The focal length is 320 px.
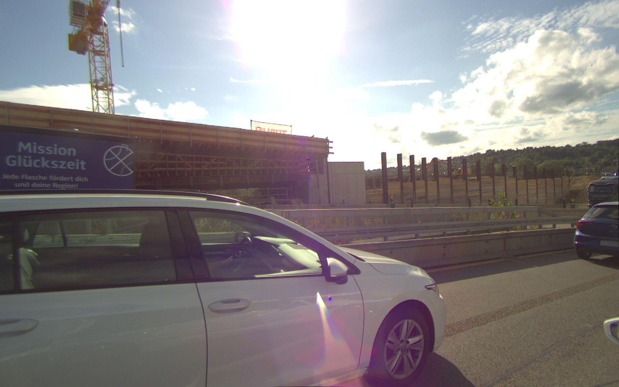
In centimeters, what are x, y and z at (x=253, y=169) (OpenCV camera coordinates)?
(-480, -205, 2611)

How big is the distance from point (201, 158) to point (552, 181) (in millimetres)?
56118

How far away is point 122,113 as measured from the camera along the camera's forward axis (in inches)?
756

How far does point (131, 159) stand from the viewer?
1447 centimetres

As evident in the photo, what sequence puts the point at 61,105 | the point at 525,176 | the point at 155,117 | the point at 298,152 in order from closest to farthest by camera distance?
the point at 61,105 → the point at 155,117 → the point at 298,152 → the point at 525,176

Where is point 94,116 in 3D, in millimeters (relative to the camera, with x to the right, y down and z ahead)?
(-12620, -4410, 18435)

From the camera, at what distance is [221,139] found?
73.8 feet

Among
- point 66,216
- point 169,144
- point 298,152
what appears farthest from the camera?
point 298,152

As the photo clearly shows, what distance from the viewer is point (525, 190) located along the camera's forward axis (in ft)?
156

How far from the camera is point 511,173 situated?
45.4 meters

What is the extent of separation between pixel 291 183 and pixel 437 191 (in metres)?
17.7

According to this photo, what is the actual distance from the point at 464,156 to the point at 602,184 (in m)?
15.7

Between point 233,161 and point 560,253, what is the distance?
2158 cm

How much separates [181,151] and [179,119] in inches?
103

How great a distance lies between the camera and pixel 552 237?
30.6 ft

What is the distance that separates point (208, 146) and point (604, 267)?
893 inches

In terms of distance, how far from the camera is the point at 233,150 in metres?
24.5

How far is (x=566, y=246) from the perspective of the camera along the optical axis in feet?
25.5

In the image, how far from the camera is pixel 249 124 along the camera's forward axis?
23.8 metres

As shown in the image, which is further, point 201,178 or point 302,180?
point 302,180

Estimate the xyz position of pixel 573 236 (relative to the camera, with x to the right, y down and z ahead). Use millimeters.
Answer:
(6295, 937, 7629)

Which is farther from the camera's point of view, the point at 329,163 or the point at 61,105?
the point at 329,163

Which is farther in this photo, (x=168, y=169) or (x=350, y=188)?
(x=350, y=188)
